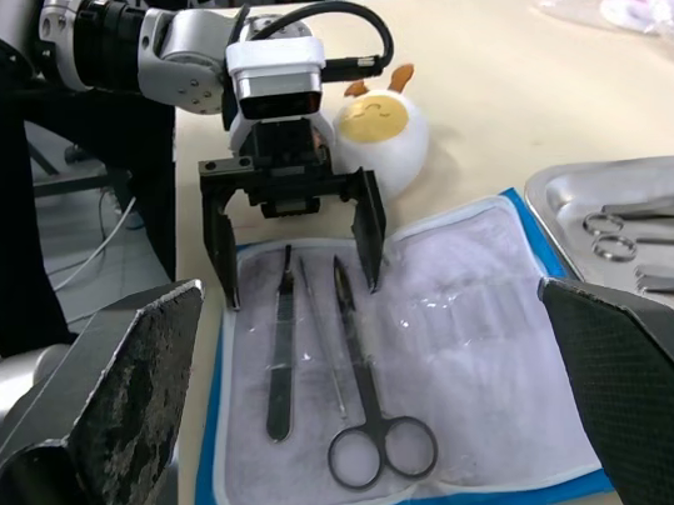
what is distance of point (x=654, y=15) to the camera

580 mm, roughly.

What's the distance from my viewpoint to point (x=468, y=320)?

About 258 mm.

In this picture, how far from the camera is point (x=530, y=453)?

Roughly 205 mm.

